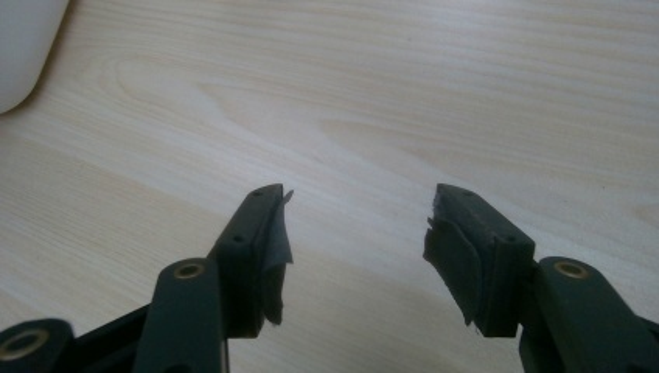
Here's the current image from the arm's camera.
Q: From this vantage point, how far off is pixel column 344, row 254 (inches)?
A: Depth: 6.1in.
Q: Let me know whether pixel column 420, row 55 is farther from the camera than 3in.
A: Yes
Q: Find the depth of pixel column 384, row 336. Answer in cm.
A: Pixel column 384, row 336 sits about 14.0cm away.
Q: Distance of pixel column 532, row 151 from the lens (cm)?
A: 15.6cm or so.
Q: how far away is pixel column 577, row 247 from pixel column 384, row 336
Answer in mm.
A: 87mm or so.
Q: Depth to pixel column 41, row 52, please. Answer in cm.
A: 23.5cm from the camera.
